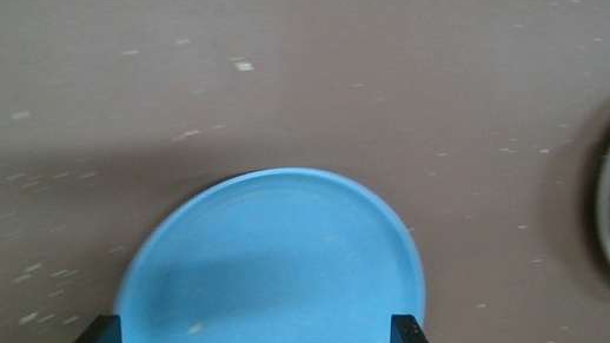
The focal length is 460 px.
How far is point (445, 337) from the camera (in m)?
0.357
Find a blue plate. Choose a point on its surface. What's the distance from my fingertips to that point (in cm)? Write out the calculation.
Where the fingertips would meet: pixel (257, 324), depth ≈ 16.4 cm
Blue plate: pixel (257, 299), depth ≈ 29.9 cm
Forward = object depth − fingertip depth = 29.9 − 16.4 = 13.5 cm
Right of the fingertips ≈ -0.9 cm
Down from the fingertips ≈ 3.5 cm
Total distance = √(forward² + right² + down²) = √(13.5² + (-0.9)² + 3.5²) = 14.0 cm
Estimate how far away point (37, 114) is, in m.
0.255
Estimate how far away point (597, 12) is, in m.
0.365
